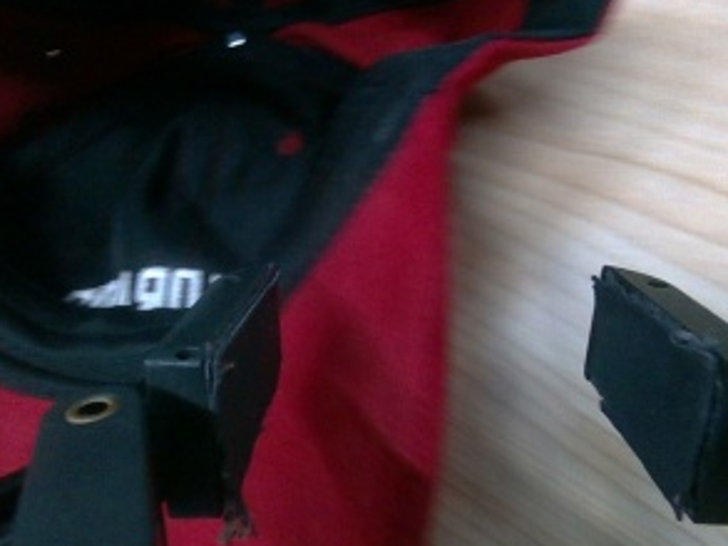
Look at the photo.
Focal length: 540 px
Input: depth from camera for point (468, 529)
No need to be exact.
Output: Point (468, 529) sits about 132 mm away.
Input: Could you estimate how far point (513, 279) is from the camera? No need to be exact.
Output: Approximately 162 mm.
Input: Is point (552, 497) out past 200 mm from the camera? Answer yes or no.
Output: no
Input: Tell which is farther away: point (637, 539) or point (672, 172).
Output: Point (672, 172) lies farther out.
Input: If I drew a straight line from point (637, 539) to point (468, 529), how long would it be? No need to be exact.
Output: It's about 39 mm.
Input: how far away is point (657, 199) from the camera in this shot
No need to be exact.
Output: Looks like 159 mm.
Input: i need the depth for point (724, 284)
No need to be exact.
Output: It's 141 mm away.
